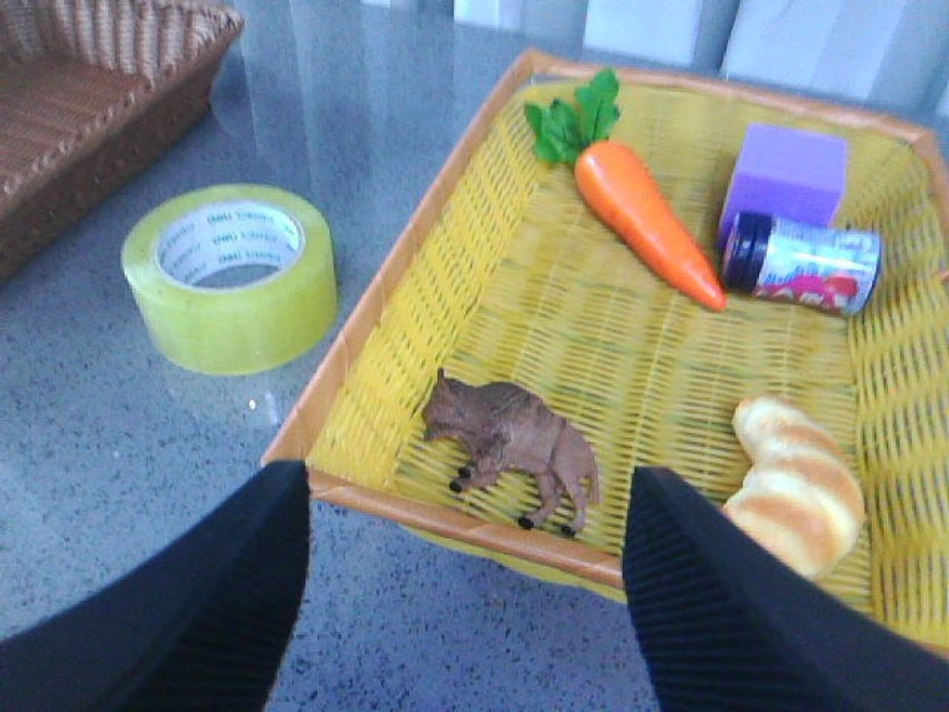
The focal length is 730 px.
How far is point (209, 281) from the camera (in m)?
0.450
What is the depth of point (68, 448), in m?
0.362
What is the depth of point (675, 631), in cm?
9.6
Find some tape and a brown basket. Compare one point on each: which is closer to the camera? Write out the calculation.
Tape: pixel (229, 263), depth ≈ 45.9 cm
Brown basket: pixel (104, 77), depth ≈ 60.6 cm
Depths: 45.9 < 60.6
Closer: tape
